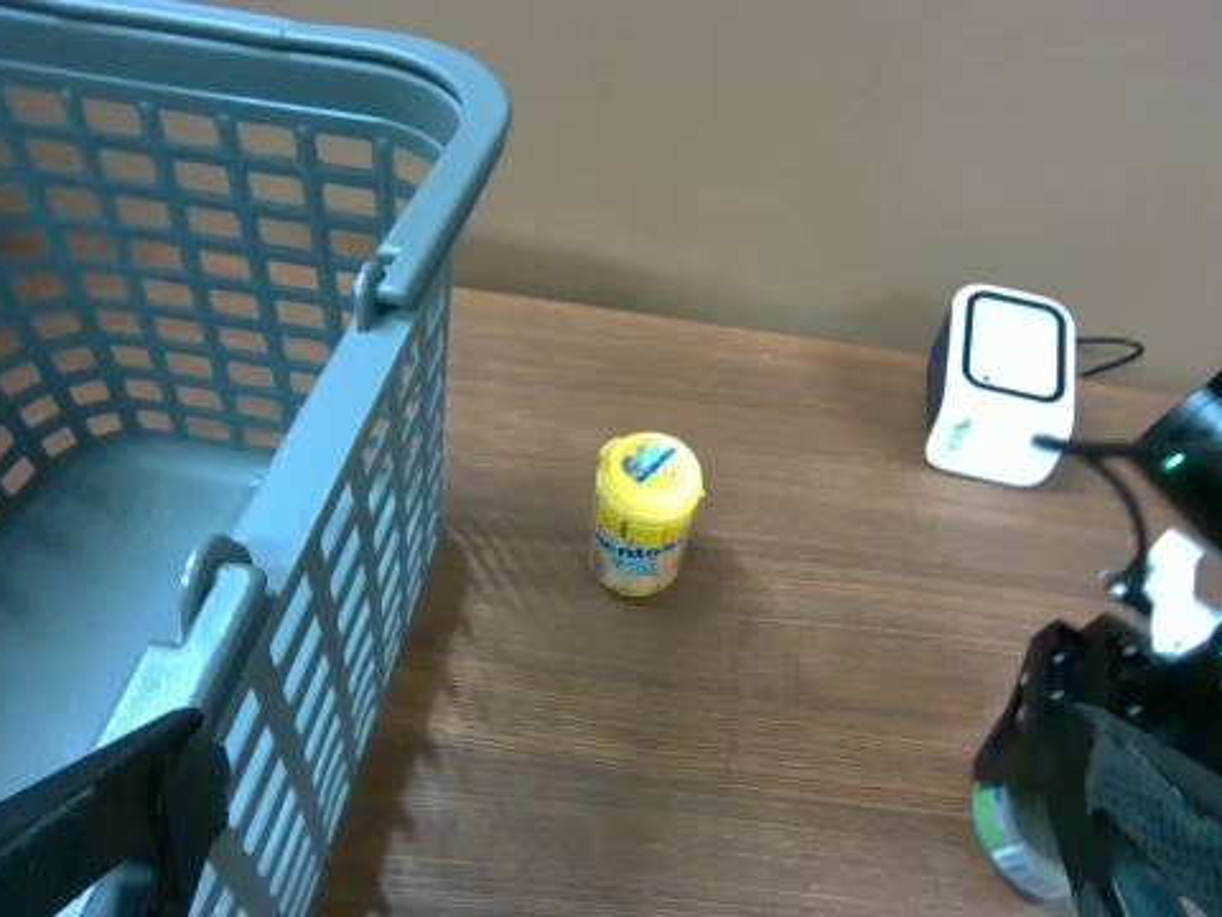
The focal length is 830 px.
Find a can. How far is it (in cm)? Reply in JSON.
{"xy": [650, 475], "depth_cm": 43.8}
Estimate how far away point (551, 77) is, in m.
0.568
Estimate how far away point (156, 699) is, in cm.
14.0
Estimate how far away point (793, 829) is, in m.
0.413
